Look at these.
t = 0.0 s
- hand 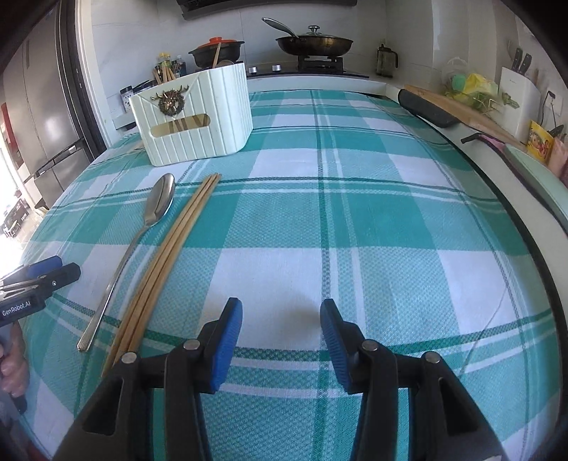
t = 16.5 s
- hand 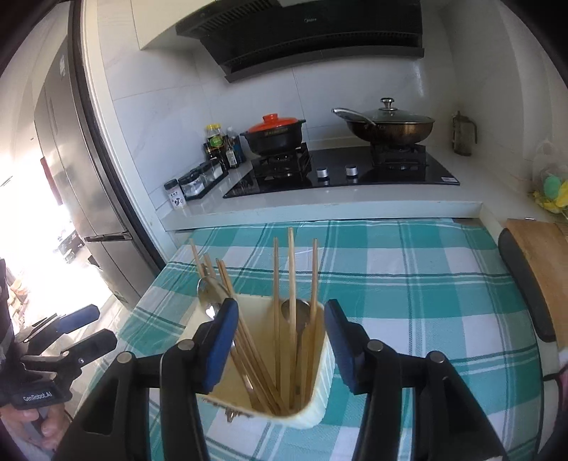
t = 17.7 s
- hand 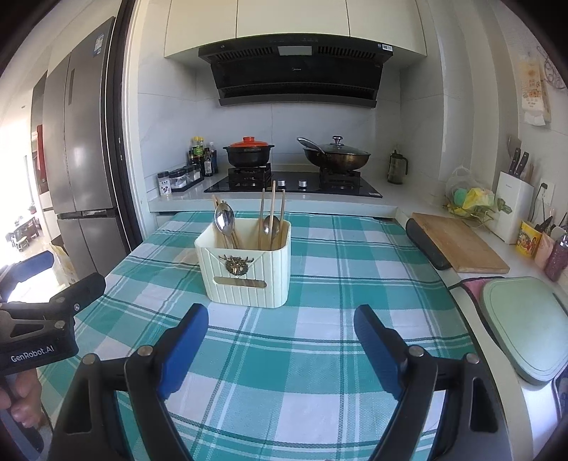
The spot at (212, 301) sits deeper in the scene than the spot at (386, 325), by 2.6 inches.
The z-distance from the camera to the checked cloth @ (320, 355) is 11.9 inches.
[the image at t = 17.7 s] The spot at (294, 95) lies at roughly 38.1 inches from the camera.
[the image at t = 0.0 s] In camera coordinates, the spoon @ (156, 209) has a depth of 7.6 inches.
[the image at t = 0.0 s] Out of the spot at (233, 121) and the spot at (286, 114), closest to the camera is the spot at (233, 121).
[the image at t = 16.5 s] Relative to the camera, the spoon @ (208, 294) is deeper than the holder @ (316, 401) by 3.9 inches.
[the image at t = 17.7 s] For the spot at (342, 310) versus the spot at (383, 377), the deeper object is the spot at (342, 310).
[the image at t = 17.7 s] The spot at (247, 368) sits 11.1 inches from the camera.
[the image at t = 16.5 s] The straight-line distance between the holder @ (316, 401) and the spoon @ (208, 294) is 6.6 inches.
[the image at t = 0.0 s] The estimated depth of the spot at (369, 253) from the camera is 6.1 inches.
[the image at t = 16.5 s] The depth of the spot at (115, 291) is 56.9 inches.
